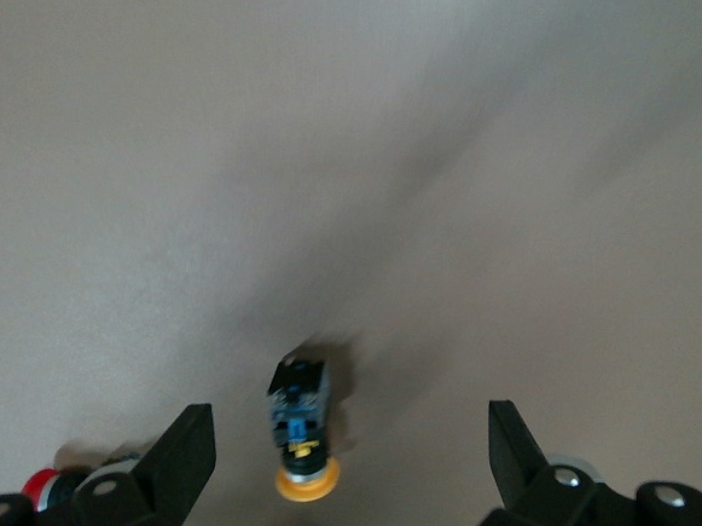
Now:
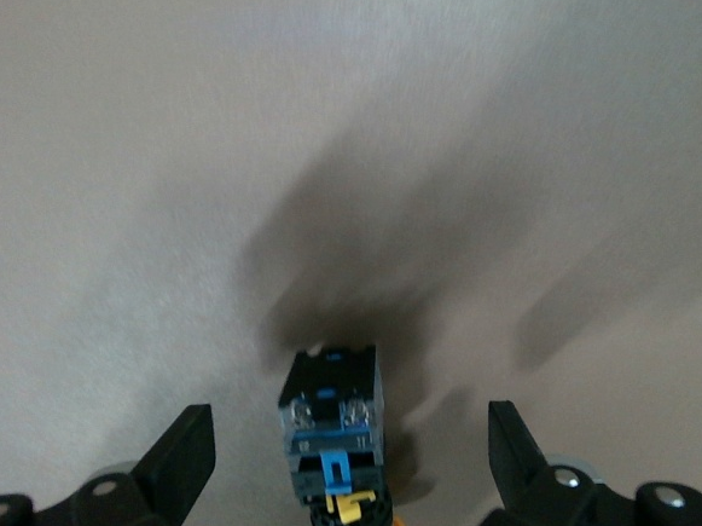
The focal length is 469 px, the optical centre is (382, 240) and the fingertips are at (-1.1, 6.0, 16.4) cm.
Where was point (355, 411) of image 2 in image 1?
[309, 398]
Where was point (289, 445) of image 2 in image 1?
[272, 415]
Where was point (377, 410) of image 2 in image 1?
[321, 398]
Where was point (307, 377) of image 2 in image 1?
[284, 378]
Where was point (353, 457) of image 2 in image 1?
[307, 422]
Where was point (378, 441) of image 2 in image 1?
[320, 415]
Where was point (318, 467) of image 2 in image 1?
[286, 427]
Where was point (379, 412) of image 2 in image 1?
[323, 399]
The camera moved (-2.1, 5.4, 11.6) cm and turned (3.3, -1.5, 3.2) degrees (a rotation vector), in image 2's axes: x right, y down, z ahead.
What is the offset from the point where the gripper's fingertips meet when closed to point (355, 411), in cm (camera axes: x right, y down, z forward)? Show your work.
Same point in image 1: (309, 398)
Lens distortion: small, but there's too little parallax to triangulate reliably
Estimated depth ≈ 14.1 cm
Right of the camera = (x − centre x) × depth / focal length = (355 − 382) × 14.1 / 469 = -0.8 cm
Down from the camera = (y − centre y) × depth / focal length = (411 − 240) × 14.1 / 469 = 5.1 cm
From the fingertips = (right, down, depth) − fingertips = (-0.8, 5.1, 14.1) − (-1.1, 6.0, 16.4) = (0.3, -0.9, -2.3) cm
If I closed now, would that point be between the fingertips? maybe
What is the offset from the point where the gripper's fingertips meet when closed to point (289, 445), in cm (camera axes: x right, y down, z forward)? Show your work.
Same point in image 1: (272, 415)
Lens distortion: small
With the camera's turn undone = (272, 415) rotated by (-3.3, 1.5, -3.2) degrees = (293, 451)
Disparity in y = 451 − 445 = 6 px, too small to triangulate
Estimated depth ≈ 14.4 cm
Right of the camera = (x − centre x) × depth / focal length = (289 − 382) × 14.4 / 469 = -2.9 cm
Down from the camera = (y − centre y) × depth / focal length = (445 − 240) × 14.4 / 469 = 6.3 cm
From the fingertips = (right, down, depth) − fingertips = (-2.9, 6.3, 14.4) − (-1.1, 6.0, 16.4) = (-1.8, 0.3, -2.0) cm
If I closed now, would that point be between the fingertips? yes
